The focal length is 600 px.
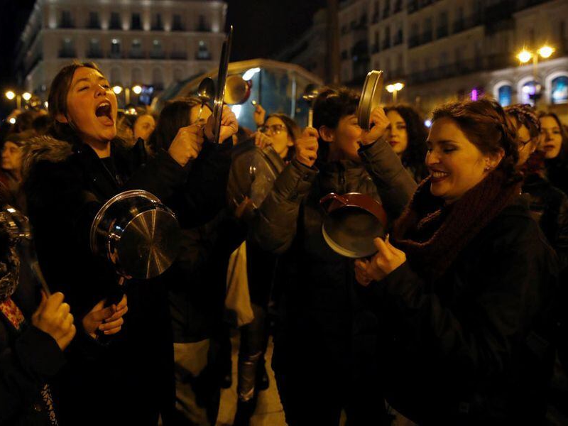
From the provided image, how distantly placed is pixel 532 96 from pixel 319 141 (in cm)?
1731

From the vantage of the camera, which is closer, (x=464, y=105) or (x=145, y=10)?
(x=464, y=105)

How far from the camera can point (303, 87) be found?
14.1 m

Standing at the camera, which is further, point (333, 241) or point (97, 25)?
point (97, 25)

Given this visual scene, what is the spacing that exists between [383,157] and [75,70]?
1547 millimetres

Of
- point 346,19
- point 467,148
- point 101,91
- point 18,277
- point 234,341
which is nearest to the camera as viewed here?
point 18,277

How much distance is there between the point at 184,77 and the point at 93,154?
7417 centimetres

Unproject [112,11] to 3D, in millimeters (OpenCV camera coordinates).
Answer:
(-21255, -24957, 73943)

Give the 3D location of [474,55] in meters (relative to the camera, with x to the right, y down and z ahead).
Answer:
(14.76, -12.18, 46.01)

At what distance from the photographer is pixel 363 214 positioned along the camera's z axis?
2.02 m

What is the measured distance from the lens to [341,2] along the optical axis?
6846 cm

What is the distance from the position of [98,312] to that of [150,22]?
257 ft

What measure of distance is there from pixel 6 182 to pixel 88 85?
8.06 feet

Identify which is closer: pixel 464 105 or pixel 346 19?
pixel 464 105

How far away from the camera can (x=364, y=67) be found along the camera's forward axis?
6301 cm

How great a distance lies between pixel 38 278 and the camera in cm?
198

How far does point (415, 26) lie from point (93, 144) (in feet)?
180

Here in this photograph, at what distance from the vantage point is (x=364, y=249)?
2.05 meters

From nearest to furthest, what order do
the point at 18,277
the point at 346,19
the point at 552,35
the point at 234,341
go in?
the point at 18,277
the point at 234,341
the point at 552,35
the point at 346,19

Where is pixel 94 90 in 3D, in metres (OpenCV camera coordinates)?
(-0.91, -0.59, 2.87)

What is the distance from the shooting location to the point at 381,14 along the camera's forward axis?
59.4 m

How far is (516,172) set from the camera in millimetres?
2288

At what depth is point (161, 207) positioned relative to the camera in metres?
1.97
